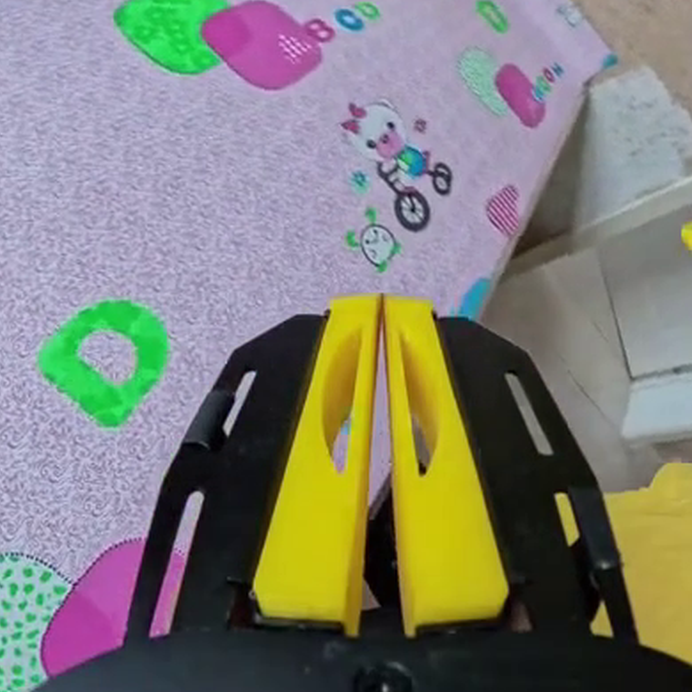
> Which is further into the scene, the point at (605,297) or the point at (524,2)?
The point at (605,297).
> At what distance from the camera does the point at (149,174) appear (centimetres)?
45.8cm.
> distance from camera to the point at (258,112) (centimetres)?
54.1cm.
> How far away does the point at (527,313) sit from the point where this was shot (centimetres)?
204.6cm.
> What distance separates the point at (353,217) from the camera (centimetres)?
58.6cm.
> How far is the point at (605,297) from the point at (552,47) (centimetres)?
163.6cm.
